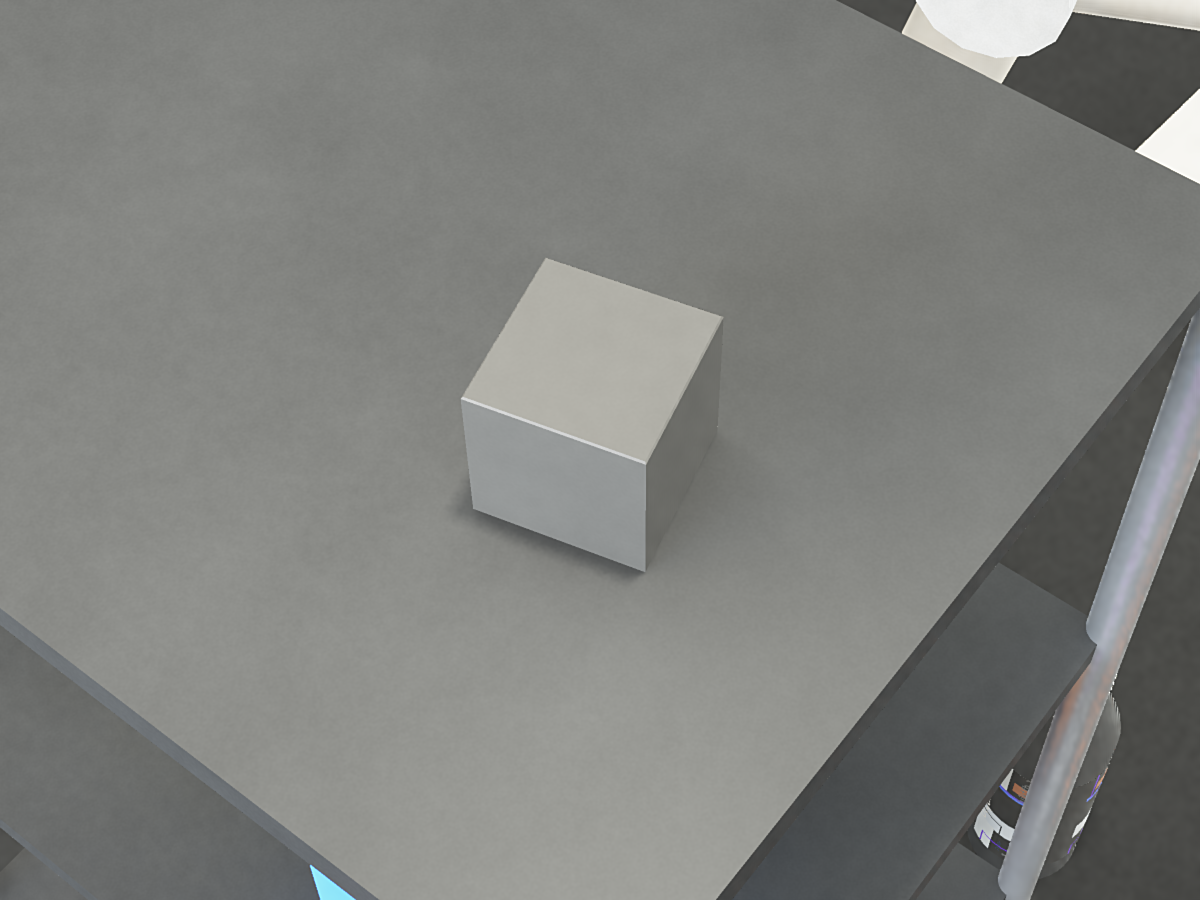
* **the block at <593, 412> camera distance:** 38.0 centimeters.
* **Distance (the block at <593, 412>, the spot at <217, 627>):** 8.5 centimeters.
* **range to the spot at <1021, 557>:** 104.8 centimeters.
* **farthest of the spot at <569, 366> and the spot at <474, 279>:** The spot at <474, 279>.
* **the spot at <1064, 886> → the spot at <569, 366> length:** 63.7 centimeters.
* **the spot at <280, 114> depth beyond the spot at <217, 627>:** 7.9 centimeters.
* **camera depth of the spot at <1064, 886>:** 94.6 centimeters.
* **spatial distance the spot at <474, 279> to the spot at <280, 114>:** 6.8 centimeters.
